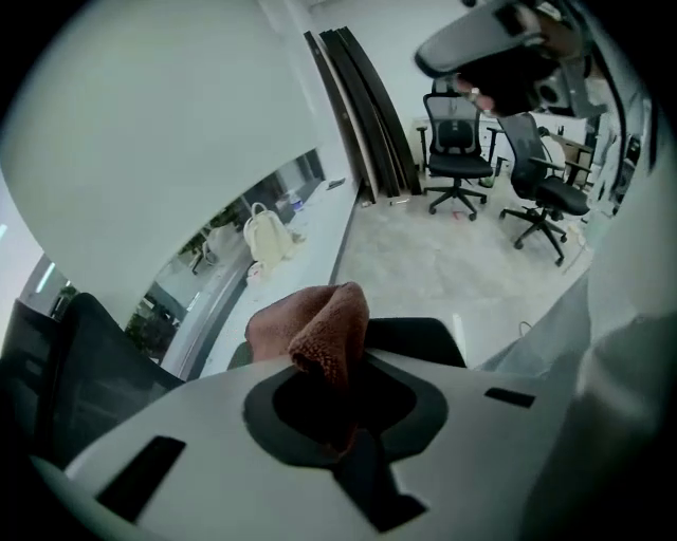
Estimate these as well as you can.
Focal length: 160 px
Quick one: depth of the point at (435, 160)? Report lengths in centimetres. 111.0 cm.
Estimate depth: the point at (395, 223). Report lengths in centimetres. 137.2 cm.
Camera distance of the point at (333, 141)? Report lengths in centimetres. 128.1 cm.
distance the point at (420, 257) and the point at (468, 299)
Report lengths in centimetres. 42.3 cm.
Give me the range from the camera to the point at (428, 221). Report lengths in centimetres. 126.3 cm.
